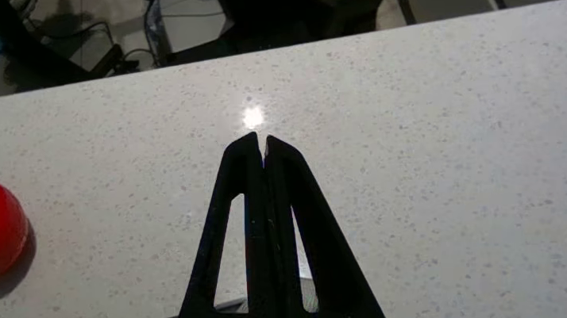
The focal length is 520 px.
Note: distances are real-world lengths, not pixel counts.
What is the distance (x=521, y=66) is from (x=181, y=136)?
273 millimetres

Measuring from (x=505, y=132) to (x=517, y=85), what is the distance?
0.138 feet

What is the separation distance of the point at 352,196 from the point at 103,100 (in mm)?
225

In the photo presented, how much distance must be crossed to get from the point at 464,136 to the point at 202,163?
0.655 feet

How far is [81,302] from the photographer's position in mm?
354

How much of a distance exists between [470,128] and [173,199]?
9.14 inches

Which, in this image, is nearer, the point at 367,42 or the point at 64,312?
the point at 64,312

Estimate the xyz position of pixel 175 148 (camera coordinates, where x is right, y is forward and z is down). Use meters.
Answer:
(-0.088, 0.410, -0.008)

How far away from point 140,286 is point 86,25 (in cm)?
146.8

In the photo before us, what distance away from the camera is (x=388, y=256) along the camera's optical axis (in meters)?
0.373

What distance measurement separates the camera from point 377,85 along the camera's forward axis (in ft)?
1.393

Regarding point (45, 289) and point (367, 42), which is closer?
point (45, 289)

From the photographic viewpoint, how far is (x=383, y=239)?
37.8 centimetres

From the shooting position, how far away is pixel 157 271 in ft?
1.200

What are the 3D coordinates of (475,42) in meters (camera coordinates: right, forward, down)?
(0.152, 0.440, -0.094)

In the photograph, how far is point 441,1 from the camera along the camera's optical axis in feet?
4.095

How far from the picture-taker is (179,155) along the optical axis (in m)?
0.408

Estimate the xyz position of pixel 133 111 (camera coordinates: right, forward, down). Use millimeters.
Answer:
(-128, 426, -41)

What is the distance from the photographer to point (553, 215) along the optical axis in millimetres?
385

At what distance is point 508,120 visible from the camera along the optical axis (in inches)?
16.23

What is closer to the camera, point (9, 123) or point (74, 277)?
point (74, 277)
